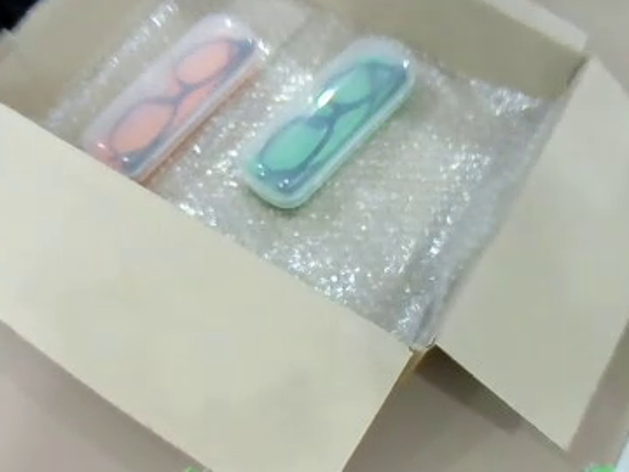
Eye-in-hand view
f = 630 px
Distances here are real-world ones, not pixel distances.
The distance separating the spot at (72,340) and the spot at (559,402) is roughly 30.9 cm.
The camera sees the spot at (13,62) at a depth of 42.7 cm.
The estimated depth of the spot at (504,6) from the camera is 43.8 cm.
Looking at the spot at (406,210) and the spot at (559,402), the one further back is the spot at (406,210).
The spot at (13,62) and the spot at (236,324) sit about 26.7 cm from each other.
Seen from the camera, the spot at (72,340) lies at a depth of 38.4 cm.
The vector from the spot at (145,432) to the spot at (504,6) has a length of 39.8 cm.
The estimated depth of the spot at (145,432) from the camera is 40.7 cm.
